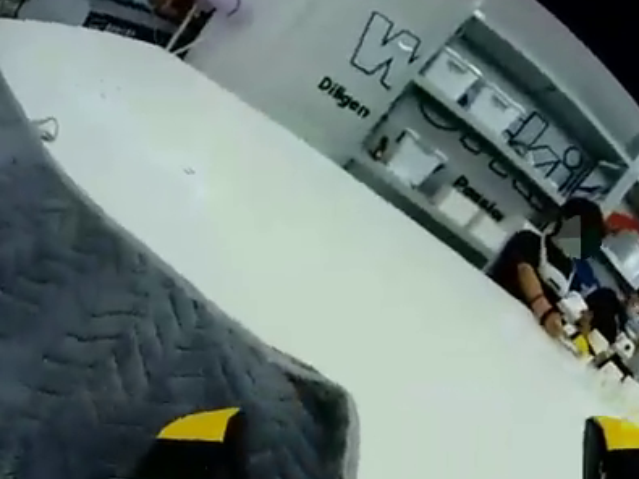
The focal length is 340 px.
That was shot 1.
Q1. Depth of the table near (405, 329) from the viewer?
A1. About 35.3 centimeters.

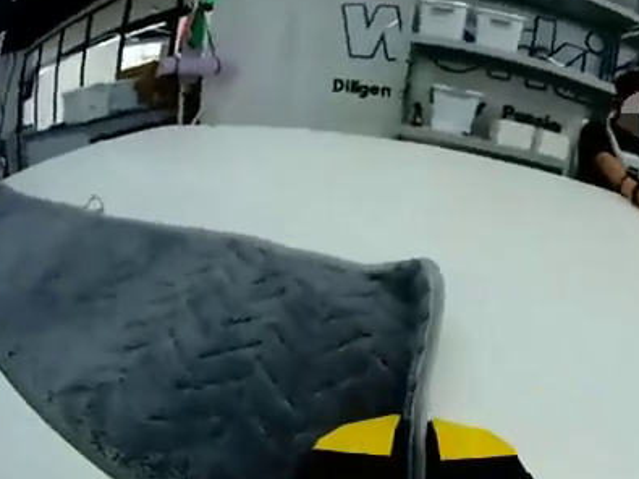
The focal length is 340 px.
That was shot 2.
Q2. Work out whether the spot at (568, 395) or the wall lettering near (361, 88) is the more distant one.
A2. The wall lettering near (361, 88), it's more distant.

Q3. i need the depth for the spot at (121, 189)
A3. The spot at (121, 189) sits about 41.0 centimeters away.

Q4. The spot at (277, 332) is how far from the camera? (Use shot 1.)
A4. Close to 24.2 centimeters.

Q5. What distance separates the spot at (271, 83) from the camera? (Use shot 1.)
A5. The spot at (271, 83) sits about 249.1 centimeters away.

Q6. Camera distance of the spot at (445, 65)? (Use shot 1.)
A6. The camera is 170.2 centimeters from the spot at (445, 65).

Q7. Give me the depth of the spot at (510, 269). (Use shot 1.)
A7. I'd say 117.8 centimeters.

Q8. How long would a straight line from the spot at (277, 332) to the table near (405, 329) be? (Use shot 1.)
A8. approx 16.9 centimeters

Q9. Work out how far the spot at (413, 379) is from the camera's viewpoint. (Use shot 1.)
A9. It's about 27.8 centimeters away.

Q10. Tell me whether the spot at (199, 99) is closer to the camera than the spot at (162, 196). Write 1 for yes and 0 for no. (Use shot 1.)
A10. 0

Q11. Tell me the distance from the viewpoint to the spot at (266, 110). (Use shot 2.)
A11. Somewhere near 264.8 centimeters.

